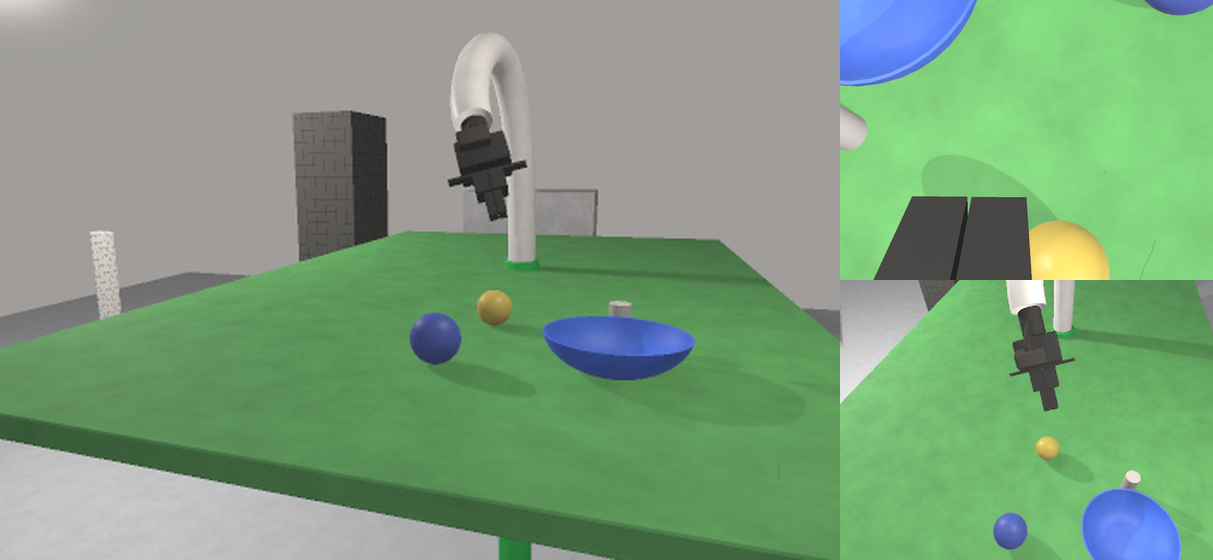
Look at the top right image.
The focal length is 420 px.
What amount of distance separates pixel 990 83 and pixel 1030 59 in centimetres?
3.6

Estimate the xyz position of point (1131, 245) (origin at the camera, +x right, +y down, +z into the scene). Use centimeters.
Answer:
(6.6, 6.7, 26.5)

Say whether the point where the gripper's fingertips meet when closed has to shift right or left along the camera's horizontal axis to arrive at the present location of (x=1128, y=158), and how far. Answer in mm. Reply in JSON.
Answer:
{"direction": "right", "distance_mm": 83}

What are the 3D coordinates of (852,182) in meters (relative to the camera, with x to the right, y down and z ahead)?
(-0.134, 0.033, 0.319)

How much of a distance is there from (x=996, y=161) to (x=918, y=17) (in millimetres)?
145

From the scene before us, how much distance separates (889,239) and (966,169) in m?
0.075

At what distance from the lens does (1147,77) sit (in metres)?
0.296

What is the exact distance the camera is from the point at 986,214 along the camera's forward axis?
0.096 meters

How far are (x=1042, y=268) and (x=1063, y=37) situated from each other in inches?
7.01

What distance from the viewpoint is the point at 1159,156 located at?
27.9 centimetres

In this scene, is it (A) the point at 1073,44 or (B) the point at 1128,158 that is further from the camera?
(A) the point at 1073,44

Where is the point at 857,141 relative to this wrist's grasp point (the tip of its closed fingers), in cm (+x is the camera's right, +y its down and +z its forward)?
(-11.7, -2.2, 21.3)

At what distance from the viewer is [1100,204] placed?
27.7 cm

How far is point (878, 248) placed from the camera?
0.980 ft

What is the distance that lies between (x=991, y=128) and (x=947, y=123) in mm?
36

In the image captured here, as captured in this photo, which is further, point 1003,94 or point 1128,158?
point 1003,94

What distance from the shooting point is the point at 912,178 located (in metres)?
0.310

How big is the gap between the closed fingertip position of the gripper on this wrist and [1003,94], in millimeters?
215

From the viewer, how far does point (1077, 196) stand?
0.281m

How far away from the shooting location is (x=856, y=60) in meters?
0.341

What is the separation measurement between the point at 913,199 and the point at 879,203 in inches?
8.92

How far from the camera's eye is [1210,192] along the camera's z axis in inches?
10.46

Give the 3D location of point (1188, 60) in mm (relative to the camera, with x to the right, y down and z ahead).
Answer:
(113, -55, 294)
